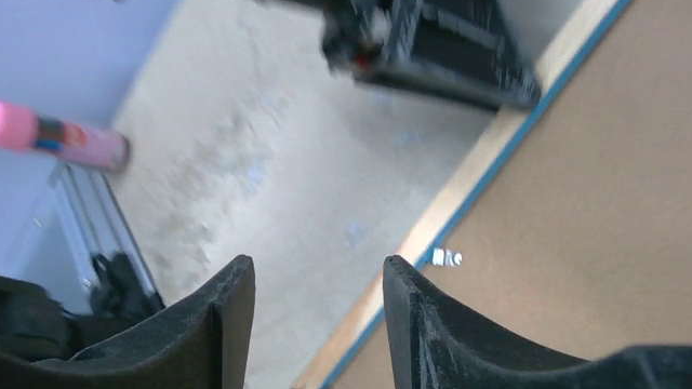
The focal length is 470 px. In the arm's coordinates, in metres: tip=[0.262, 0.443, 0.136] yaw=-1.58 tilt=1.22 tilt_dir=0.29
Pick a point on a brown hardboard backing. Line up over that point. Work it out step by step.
Brown hardboard backing: at (612, 239)
Going straight down, the gripper lands at: (475, 288)
Error right in the image ≈ 0.066 m
Error up in the image ≈ 0.019 m
Image right, in the arm's axes = (cos(yaw), sin(yaw)) = (cos(-1.58), sin(-1.58)) = (-0.009, -1.000)
Image up, in the arm's axes = (-sin(yaw), cos(yaw)) = (1.000, -0.009)
Move = error right · image right + error up · image up = 0.066 · (-0.009, -1.000) + 0.019 · (1.000, -0.009) = (0.018, -0.066) m
New position = tip + move = (0.262, 0.443) + (0.018, -0.066) = (0.280, 0.377) m
Length of the move = √(0.018² + (-0.066)²) = 0.068 m
Lined up before the move (within 0.02 m)? 0.068 ≥ 0.02, so no
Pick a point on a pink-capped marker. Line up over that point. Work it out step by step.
Pink-capped marker: at (7, 125)
Going straight down, the gripper lands at: (475, 288)
Error right in the image ≈ -0.360 m
Error up in the image ≈ 0.151 m
Image right, in the arm's axes = (cos(yaw), sin(yaw)) = (cos(-1.58), sin(-1.58)) = (-0.009, -1.000)
Image up, in the arm's axes = (-sin(yaw), cos(yaw)) = (1.000, -0.009)
Move = error right · image right + error up · image up = -0.360 · (-0.009, -1.000) + 0.151 · (1.000, -0.009) = (0.154, 0.359) m
New position = tip + move = (0.262, 0.443) + (0.154, 0.359) = (0.416, 0.802) m
Length of the move = √(0.154² + 0.359²) = 0.391 m
Lined up before the move (within 0.02 m)? 0.391 ≥ 0.02, so no
